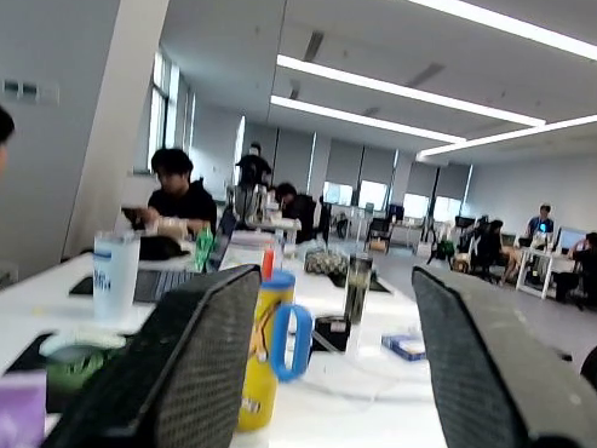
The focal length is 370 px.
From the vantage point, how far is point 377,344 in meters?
0.84

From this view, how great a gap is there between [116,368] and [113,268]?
0.84m

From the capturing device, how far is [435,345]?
0.07 m

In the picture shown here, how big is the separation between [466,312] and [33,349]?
78.1cm

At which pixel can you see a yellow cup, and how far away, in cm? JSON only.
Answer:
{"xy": [260, 356], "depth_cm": 47.9}

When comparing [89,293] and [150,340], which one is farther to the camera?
[89,293]

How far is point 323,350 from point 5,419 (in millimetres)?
521

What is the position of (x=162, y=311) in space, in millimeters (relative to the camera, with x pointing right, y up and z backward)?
(-25, -16, -69)

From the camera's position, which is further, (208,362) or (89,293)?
(89,293)

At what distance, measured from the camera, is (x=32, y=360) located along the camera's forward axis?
2.005ft

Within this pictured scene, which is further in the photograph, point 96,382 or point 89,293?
point 89,293

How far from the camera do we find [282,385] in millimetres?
607

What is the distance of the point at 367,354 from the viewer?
77.3cm

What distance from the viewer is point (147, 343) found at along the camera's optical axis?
62mm

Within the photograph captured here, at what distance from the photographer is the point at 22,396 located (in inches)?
16.29

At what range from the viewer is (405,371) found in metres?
0.71

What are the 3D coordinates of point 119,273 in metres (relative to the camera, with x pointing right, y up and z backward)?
(-0.381, -0.107, -0.820)
